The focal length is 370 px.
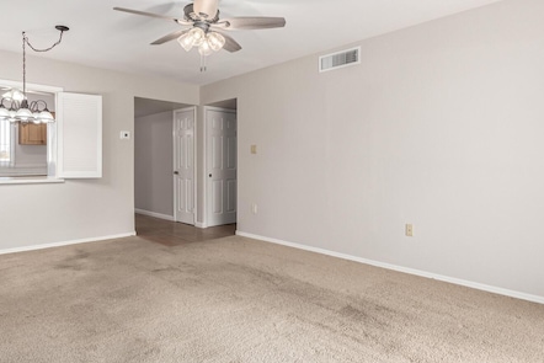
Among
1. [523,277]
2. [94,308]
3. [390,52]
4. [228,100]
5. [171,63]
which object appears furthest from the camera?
[228,100]

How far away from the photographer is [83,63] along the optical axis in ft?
15.9

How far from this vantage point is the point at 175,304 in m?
2.93

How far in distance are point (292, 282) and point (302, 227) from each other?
1428 mm

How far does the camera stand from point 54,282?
3358mm

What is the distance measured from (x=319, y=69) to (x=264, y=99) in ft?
3.30

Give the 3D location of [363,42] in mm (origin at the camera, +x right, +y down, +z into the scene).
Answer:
(1015, -1568, 4203)

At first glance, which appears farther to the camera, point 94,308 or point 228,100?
point 228,100

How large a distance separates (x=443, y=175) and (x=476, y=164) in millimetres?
303

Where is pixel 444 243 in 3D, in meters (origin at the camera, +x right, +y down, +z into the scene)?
(1.63, 0.58, 3.73)

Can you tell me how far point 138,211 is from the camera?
27.0ft

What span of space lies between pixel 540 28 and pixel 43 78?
17.4 ft

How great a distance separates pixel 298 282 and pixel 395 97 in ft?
7.03

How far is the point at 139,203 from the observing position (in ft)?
27.0

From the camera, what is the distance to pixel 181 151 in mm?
6778

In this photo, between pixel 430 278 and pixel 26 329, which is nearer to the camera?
pixel 26 329

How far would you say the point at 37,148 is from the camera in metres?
7.72

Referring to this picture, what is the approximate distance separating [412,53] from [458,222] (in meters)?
1.71

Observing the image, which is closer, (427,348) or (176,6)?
(427,348)

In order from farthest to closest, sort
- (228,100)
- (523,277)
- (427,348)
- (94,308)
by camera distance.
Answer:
(228,100) > (523,277) > (94,308) > (427,348)

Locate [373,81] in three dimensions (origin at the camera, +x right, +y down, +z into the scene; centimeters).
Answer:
(110, -110, 415)

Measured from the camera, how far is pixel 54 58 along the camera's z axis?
4581 mm

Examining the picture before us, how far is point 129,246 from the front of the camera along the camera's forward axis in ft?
15.8
